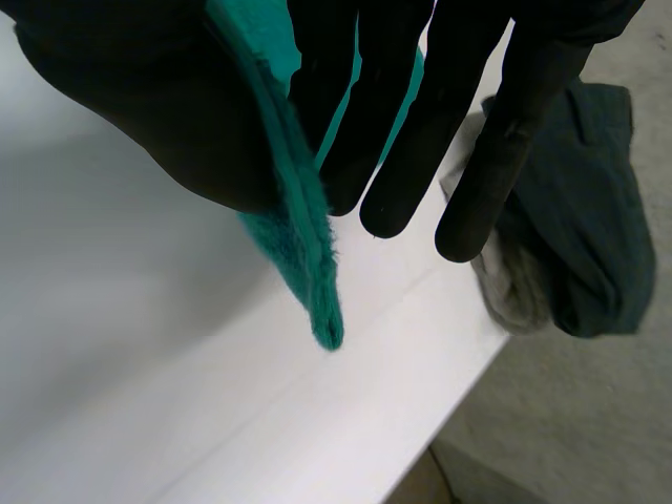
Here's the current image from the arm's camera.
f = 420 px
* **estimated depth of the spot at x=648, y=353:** 777 mm
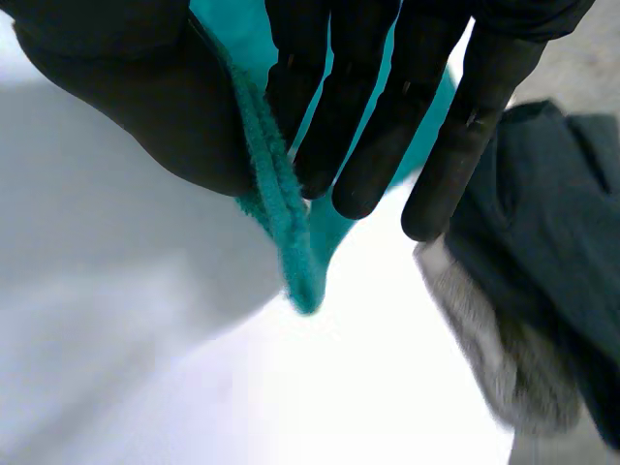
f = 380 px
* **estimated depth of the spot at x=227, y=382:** 151 mm
